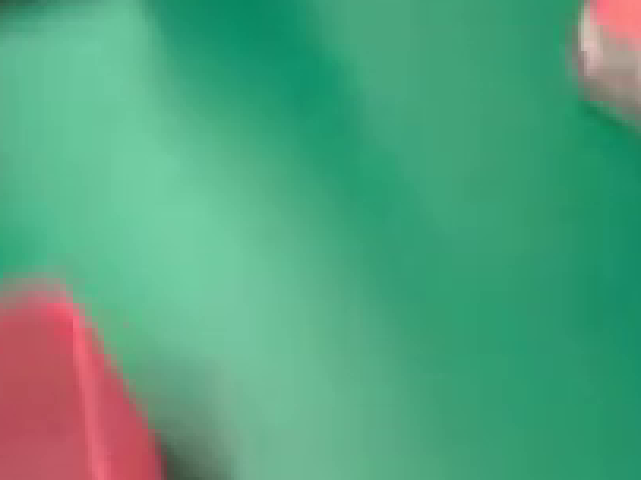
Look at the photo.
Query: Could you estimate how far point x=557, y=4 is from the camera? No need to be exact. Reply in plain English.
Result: In camera coordinates, point x=557, y=4 has a depth of 17 in.
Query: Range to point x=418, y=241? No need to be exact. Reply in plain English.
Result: Seen from the camera, point x=418, y=241 lies at a depth of 15 in.
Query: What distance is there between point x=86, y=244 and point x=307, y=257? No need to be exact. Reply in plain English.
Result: Between point x=86, y=244 and point x=307, y=257, the distance is 4 in.
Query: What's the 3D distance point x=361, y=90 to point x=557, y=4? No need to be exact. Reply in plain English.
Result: The vector from point x=361, y=90 to point x=557, y=4 has a length of 4 in.
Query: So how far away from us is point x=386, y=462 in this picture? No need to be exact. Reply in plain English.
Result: Point x=386, y=462 is at a depth of 13 in.
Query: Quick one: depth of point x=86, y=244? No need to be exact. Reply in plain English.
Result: The range from the camera to point x=86, y=244 is 17 in.
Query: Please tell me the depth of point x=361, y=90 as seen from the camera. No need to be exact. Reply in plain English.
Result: In this image, the depth of point x=361, y=90 is roughly 17 in.
